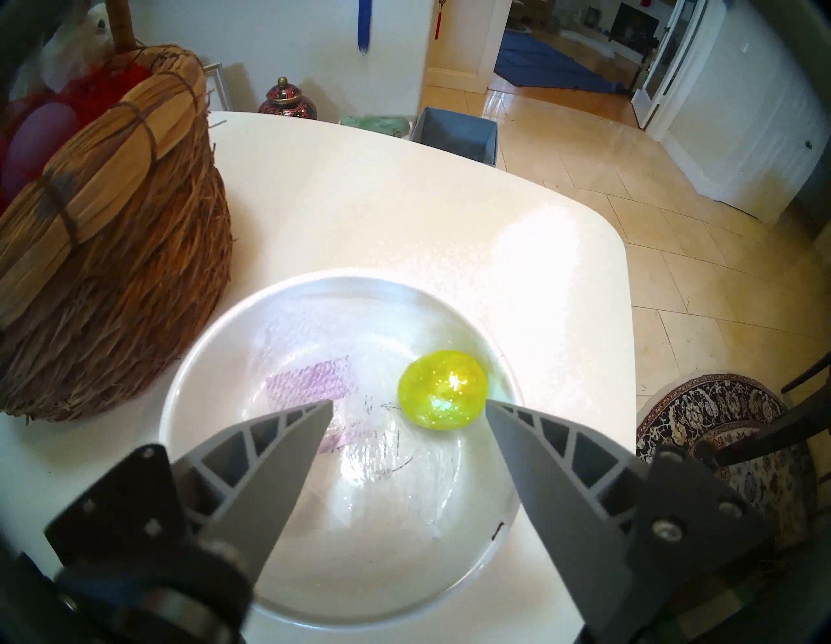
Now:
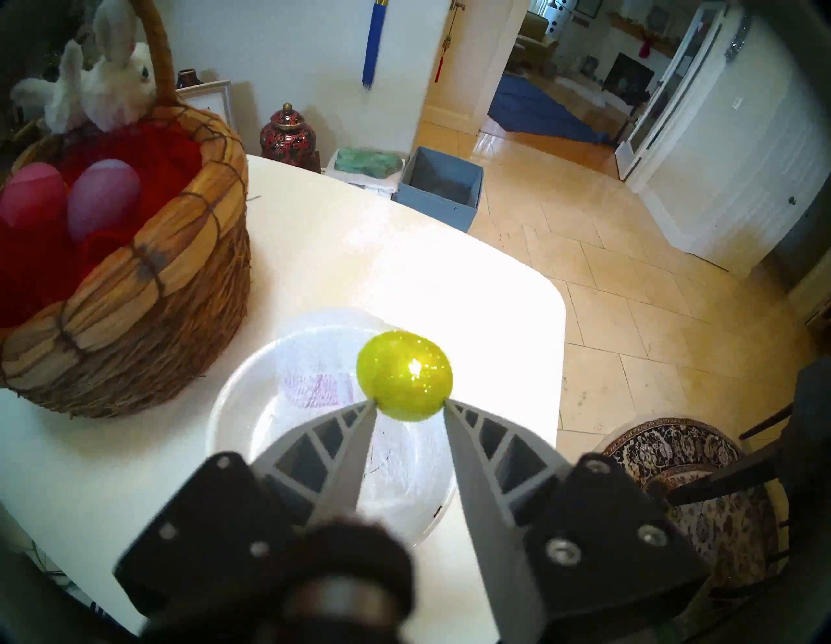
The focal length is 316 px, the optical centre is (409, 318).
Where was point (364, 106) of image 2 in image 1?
[364, 74]
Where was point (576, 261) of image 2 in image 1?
[605, 216]
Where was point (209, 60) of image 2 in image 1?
[197, 47]
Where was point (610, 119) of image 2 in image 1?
[621, 69]
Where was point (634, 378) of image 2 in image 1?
[675, 335]
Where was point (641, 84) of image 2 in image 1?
[648, 31]
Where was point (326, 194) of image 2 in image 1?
[321, 140]
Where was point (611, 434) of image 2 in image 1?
[656, 395]
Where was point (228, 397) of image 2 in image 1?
[190, 382]
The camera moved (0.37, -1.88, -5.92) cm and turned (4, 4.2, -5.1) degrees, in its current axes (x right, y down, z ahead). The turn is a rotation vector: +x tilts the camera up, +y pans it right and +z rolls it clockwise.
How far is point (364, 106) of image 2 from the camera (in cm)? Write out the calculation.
In image 1: (364, 74)
Lens distortion: too large to triangulate
Depth by eye ≈ 124.0 cm
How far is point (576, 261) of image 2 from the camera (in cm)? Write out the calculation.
In image 1: (605, 216)
Lens distortion: too large to triangulate
Depth by eye ≈ 176.3 cm
